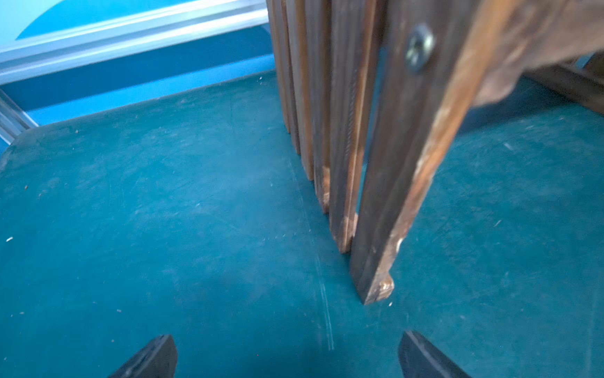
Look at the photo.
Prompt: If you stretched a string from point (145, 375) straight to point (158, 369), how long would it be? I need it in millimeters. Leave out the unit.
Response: 7

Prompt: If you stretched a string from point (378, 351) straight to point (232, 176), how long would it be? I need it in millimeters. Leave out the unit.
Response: 173

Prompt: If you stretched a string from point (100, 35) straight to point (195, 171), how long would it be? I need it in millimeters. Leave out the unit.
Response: 205

